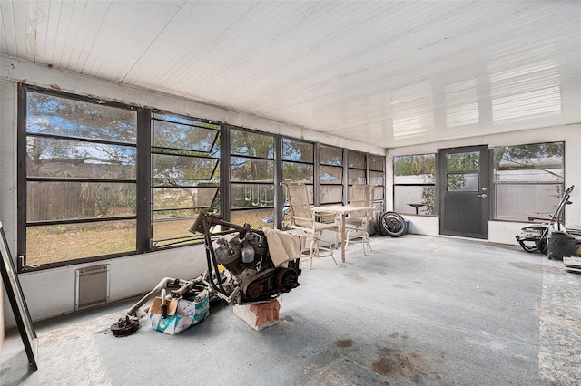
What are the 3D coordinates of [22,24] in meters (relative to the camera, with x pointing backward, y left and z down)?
(-1.82, 1.96, -1.23)

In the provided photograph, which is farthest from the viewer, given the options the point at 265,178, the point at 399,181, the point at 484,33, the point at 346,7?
the point at 399,181

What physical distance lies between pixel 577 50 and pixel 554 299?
2509 mm

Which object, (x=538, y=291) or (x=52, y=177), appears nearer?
(x=52, y=177)

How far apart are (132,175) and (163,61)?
1.37 m

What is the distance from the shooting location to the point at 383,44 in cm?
212

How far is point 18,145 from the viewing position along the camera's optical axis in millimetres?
2273

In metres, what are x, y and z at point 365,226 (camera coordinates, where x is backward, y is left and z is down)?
(-4.65, -1.40, 0.63)

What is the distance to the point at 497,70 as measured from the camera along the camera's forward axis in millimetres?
2590

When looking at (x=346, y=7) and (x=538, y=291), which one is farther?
(x=538, y=291)

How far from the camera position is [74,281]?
8.23 ft

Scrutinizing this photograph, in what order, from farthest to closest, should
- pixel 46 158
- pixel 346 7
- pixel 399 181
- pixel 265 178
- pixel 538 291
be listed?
pixel 399 181, pixel 265 178, pixel 538 291, pixel 46 158, pixel 346 7

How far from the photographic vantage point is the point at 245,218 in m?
4.06

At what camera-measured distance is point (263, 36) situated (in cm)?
199

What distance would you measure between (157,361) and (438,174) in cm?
705

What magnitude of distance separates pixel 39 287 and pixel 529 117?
282 inches

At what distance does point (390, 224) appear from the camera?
6.82 metres

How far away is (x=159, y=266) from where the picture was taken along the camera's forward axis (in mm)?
3070

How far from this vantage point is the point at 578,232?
4.20 metres

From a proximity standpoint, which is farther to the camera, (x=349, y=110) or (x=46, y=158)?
(x=349, y=110)

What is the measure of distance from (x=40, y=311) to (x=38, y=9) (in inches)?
99.5

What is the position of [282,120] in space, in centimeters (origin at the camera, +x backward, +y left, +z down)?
(-455, 14, -133)

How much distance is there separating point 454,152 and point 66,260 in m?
7.67
